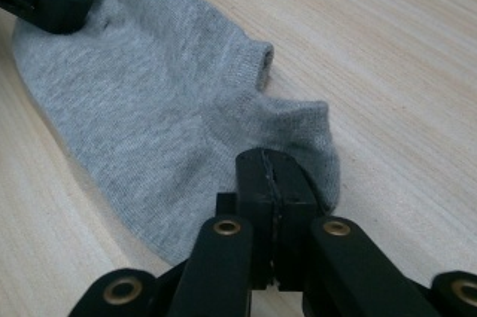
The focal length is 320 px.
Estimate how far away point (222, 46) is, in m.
0.118
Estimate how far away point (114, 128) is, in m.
0.118
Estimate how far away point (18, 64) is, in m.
0.149
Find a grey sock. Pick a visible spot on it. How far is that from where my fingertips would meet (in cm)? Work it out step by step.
Where the fingertips would meet: at (260, 181), depth ≈ 11.2 cm
Grey sock: at (146, 84), depth ≈ 13.0 cm
Forward = object depth - fingertip depth = 13.0 - 11.2 = 1.8 cm
Right of the fingertips ≈ -4.4 cm
Down from the fingertips ≈ -3.8 cm
Total distance = √(forward² + right² + down²) = √(1.8² + (-4.4)² + (-3.8)²) = 6.1 cm
